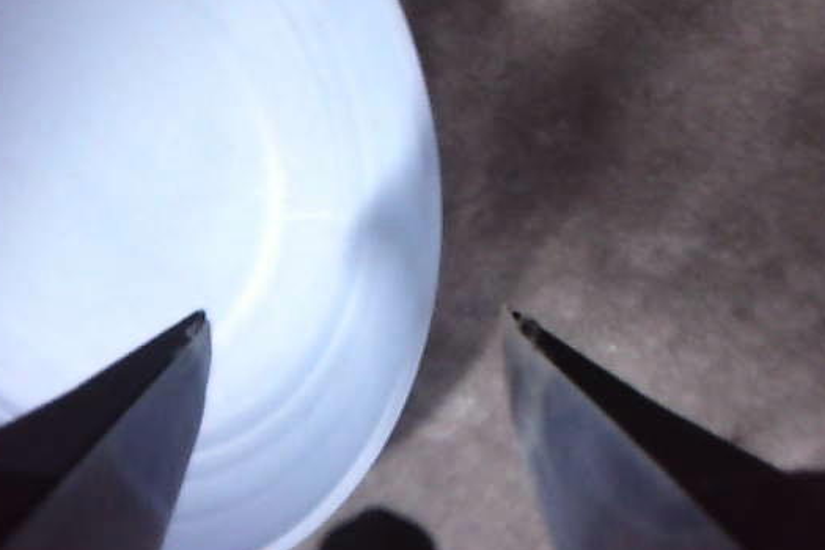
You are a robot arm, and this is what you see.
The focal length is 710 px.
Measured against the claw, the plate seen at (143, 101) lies left.
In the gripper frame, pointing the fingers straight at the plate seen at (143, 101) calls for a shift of 0.05 m to the left and 0.03 m up.
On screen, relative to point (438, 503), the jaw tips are higher.
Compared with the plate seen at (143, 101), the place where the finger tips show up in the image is lower.
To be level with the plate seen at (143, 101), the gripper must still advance 0.05 m.
